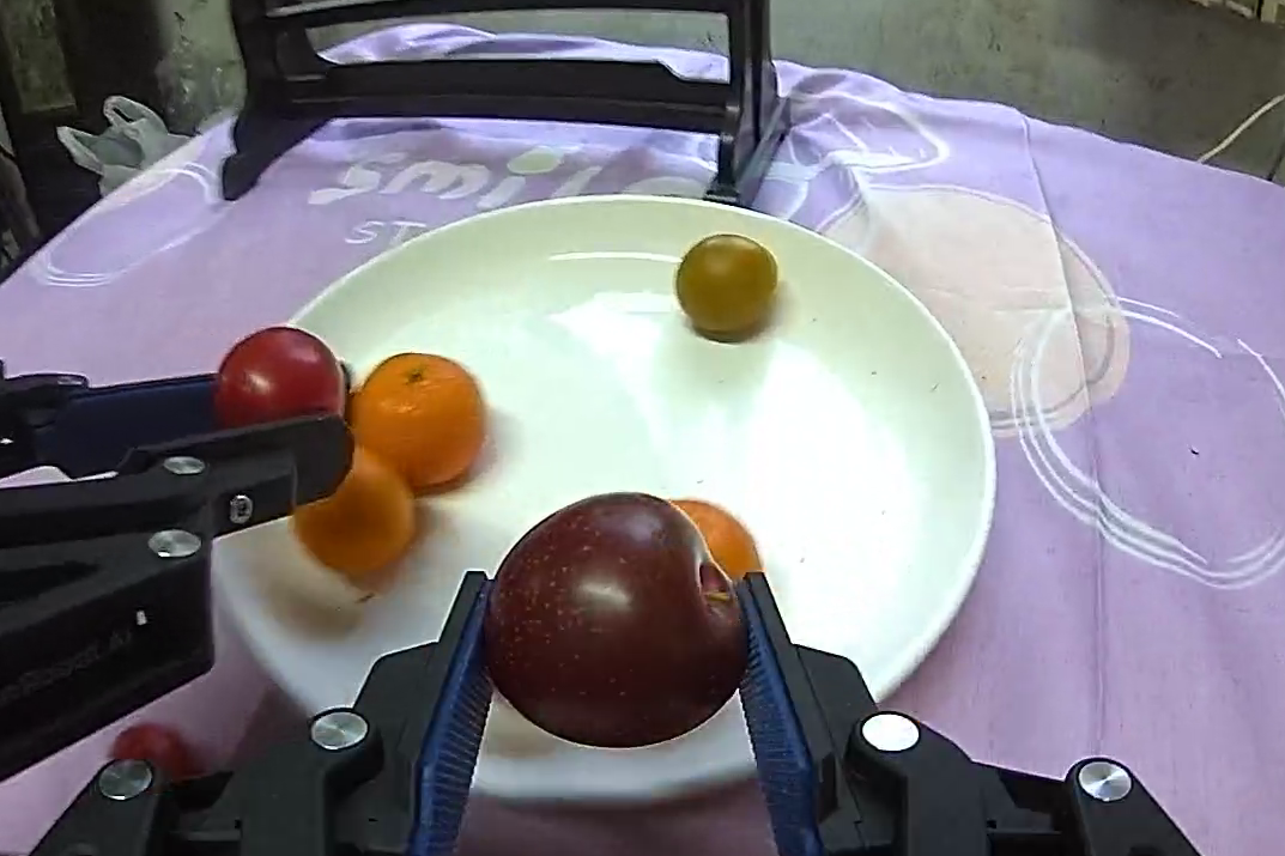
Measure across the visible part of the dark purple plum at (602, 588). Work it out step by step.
Real span ≈ 3.7 cm
Edges: (580, 500), (641, 746)
Span in the image = sqrt((641 - 580)^2 + (746 - 500)^2) = 253 px
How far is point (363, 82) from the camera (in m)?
0.45
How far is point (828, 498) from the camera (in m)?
0.23
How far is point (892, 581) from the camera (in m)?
0.20
